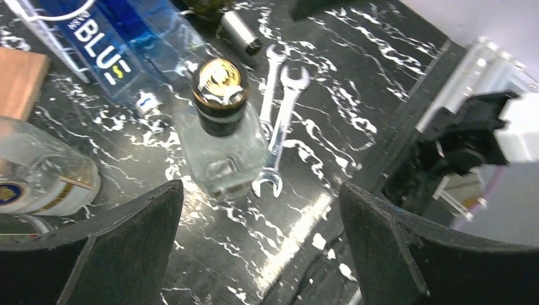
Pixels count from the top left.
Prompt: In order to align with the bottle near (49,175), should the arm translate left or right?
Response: left

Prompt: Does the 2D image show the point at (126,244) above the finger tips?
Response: no

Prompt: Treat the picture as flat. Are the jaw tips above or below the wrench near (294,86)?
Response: below

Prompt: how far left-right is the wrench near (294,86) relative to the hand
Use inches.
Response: 2.0 in right

